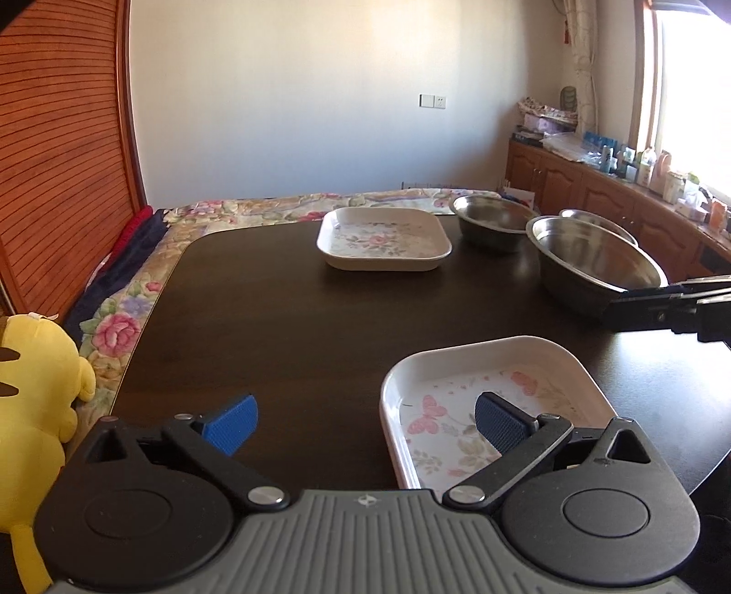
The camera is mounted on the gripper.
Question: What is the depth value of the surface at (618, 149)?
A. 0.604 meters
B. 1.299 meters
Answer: B. 1.299 meters

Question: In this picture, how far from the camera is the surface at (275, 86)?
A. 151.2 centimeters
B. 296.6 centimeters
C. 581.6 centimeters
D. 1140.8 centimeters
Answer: A. 151.2 centimeters

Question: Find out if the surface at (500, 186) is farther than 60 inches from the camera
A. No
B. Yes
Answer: B. Yes

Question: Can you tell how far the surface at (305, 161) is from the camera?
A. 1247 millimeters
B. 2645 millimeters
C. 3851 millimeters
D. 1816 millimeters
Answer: D. 1816 millimeters

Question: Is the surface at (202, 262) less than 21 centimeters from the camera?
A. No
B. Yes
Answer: A. No

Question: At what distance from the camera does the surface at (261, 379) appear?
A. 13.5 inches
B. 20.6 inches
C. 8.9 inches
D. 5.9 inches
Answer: C. 8.9 inches

